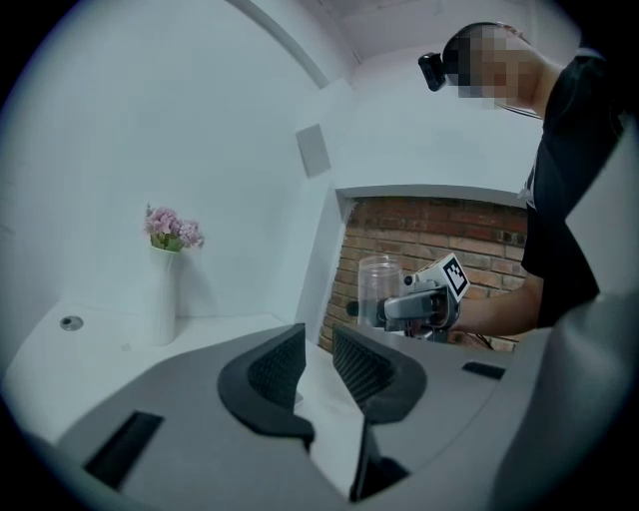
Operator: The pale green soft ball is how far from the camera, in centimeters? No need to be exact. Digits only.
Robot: not found
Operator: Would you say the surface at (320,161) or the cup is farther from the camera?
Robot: surface at (320,161)
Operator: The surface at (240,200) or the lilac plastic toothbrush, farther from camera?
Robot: not in view
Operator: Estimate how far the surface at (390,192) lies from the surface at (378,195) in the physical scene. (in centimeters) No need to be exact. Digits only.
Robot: 6
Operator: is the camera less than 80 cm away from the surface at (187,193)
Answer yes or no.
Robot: yes
